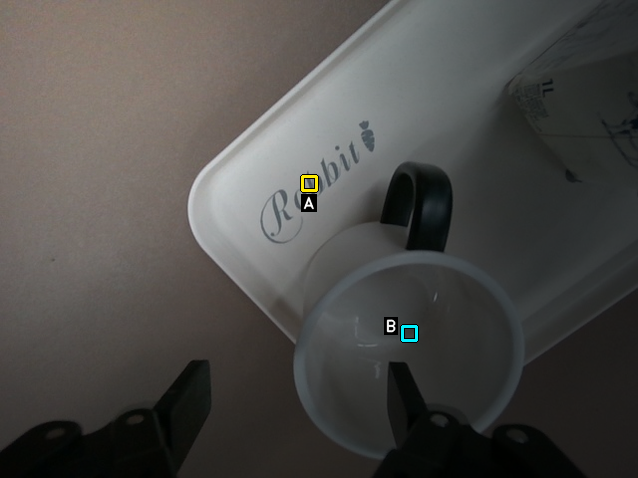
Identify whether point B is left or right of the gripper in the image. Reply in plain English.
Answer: My answer: right.
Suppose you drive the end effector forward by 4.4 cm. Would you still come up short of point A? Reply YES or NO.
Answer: YES
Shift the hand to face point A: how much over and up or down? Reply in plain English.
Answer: Shift 0.3 cm right and 9.1 cm up.
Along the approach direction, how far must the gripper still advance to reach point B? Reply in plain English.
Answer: About 8.4 cm.
